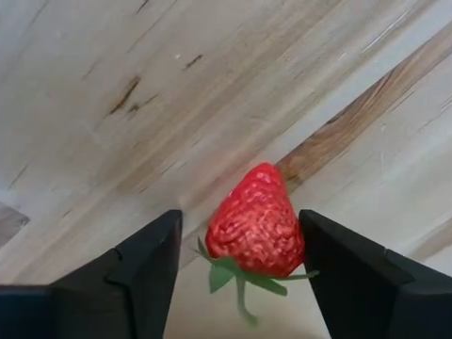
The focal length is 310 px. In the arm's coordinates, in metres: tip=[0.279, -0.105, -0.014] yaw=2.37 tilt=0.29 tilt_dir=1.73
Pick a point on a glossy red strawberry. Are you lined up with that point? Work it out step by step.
Glossy red strawberry: at (253, 234)
Spot straight below the gripper: (245, 225)
Offset right in the picture: about -0.003 m
Offset up in the picture: about 0.012 m, ignoring height (the point only appears below the landing spot because of the viewpoint)
Picture right, in the arm's axes = (cos(yaw), sin(yaw)) = (cos(2.37), sin(2.37)) = (-0.717, 0.697)
Picture up, in the arm's axes = (-sin(yaw), cos(yaw)) = (-0.697, -0.717)
Move = offset right * picture right + offset up * picture up = -0.003 * (-0.717, 0.697) + 0.012 * (-0.697, -0.717) = (-0.006, -0.011) m
Target = tip + move = (0.279, -0.105) + (-0.006, -0.011) = (0.273, -0.116) m
Distance to move = sqrt((-0.006)^2 + (-0.011)^2) = 0.013 m
Lined up (within 0.02 m)? 0.013 < 0.02, so yes
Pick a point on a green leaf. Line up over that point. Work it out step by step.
Green leaf: at (250, 319)
Spot straight below the gripper: (245, 225)
Offset right in the picture: about 0.008 m
Offset up in the picture: about -0.066 m
Picture right, in the arm's axes = (cos(yaw), sin(yaw)) = (cos(2.37), sin(2.37)) = (-0.717, 0.697)
Picture up, in the arm's axes = (-sin(yaw), cos(yaw)) = (-0.697, -0.717)
Move = offset right * picture right + offset up * picture up = 0.008 * (-0.717, 0.697) + (-0.066) * (-0.697, -0.717) = (0.040, 0.053) m
Target = tip + move = (0.279, -0.105) + (0.040, 0.053) = (0.319, -0.052) m
Distance to move = sqrt(0.040^2 + 0.053^2) = 0.066 m
Lined up before moving (within 0.02 m)? 0.066 >= 0.02, so no
